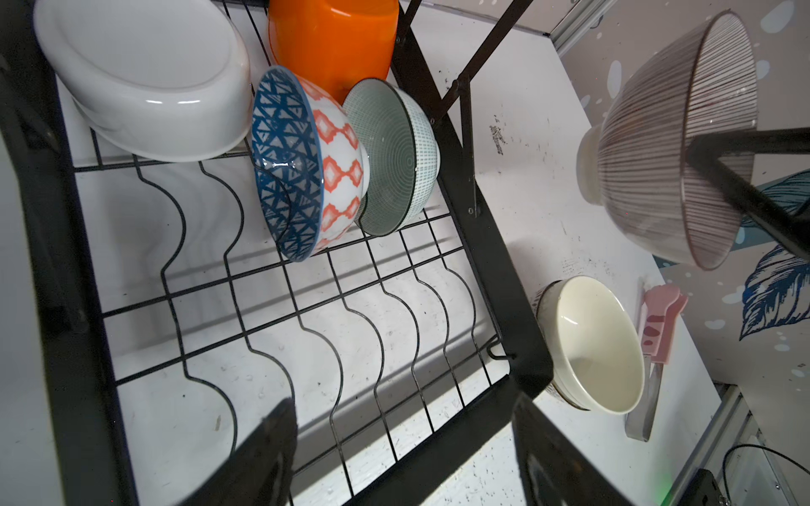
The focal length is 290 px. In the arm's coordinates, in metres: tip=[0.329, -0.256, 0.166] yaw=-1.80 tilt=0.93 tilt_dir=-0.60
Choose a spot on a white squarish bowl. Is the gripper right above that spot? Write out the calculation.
White squarish bowl: pixel (149, 87)
Where the gripper would land: (316, 388)
Offset right in the picture ≈ -0.123 m
Offset up in the picture ≈ 0.152 m
Picture right, in the arm's axes = (cos(yaw), sin(yaw)) = (cos(-1.80), sin(-1.80)) = (-0.227, -0.974)
Picture up, in the arm's axes = (-sin(yaw), cos(yaw)) = (0.974, -0.227)
Move = offset right × picture right + offset up × picture up = -0.123 × (-0.227, -0.974) + 0.152 × (0.974, -0.227) = (0.176, 0.085) m
New position = tip + move = (0.329, -0.256) + (0.176, 0.085) = (0.505, -0.171) m
Distance to move = √(0.176² + 0.085²) = 0.195 m
Lined up (within 0.02 m)? 0.195 ≥ 0.02, so no
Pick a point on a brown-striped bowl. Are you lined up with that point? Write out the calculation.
Brown-striped bowl: pixel (665, 144)
Where the gripper would land: (316, 388)
Offset right in the picture ≈ 0.113 m
Offset up in the picture ≈ 0.103 m
Picture right, in the arm's axes = (cos(yaw), sin(yaw)) = (cos(-1.80), sin(-1.80)) = (-0.227, -0.974)
Picture up, in the arm's axes = (-sin(yaw), cos(yaw)) = (0.974, -0.227)
Move = offset right × picture right + offset up × picture up = 0.113 × (-0.227, -0.974) + 0.103 × (0.974, -0.227) = (0.075, -0.133) m
New position = tip + move = (0.329, -0.256) + (0.075, -0.133) = (0.404, -0.389) m
Distance to move = √(0.075² + (-0.133)²) = 0.153 m
Lined up (within 0.02 m)? 0.153 ≥ 0.02, so no
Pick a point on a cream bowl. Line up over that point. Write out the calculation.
Cream bowl: pixel (596, 346)
Where the gripper would land: (316, 388)
Offset right in the picture ≈ 0.282 m
Offset up in the picture ≈ 0.032 m
Picture right, in the arm's axes = (cos(yaw), sin(yaw)) = (cos(-1.80), sin(-1.80)) = (-0.227, -0.974)
Picture up, in the arm's axes = (-sin(yaw), cos(yaw)) = (0.974, -0.227)
Move = offset right × picture right + offset up × picture up = 0.282 × (-0.227, -0.974) + 0.032 × (0.974, -0.227) = (-0.033, -0.282) m
New position = tip + move = (0.329, -0.256) + (-0.033, -0.282) = (0.296, -0.538) m
Distance to move = √((-0.033)² + (-0.282)²) = 0.284 m
Lined up before the move (within 0.02 m)? 0.284 ≥ 0.02, so no
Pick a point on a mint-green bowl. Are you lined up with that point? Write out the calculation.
Mint-green bowl: pixel (390, 157)
Where the gripper would land: (316, 388)
Offset right in the picture ≈ 0.030 m
Offset up in the picture ≈ 0.164 m
Picture right, in the arm's axes = (cos(yaw), sin(yaw)) = (cos(-1.80), sin(-1.80)) = (-0.227, -0.974)
Picture up, in the arm's axes = (-sin(yaw), cos(yaw)) = (0.974, -0.227)
Move = offset right × picture right + offset up × picture up = 0.030 × (-0.227, -0.974) + 0.164 × (0.974, -0.227) = (0.153, -0.066) m
New position = tip + move = (0.329, -0.256) + (0.153, -0.066) = (0.482, -0.322) m
Distance to move = √(0.153² + (-0.066)²) = 0.167 m
Lined up (within 0.02 m)? 0.167 ≥ 0.02, so no
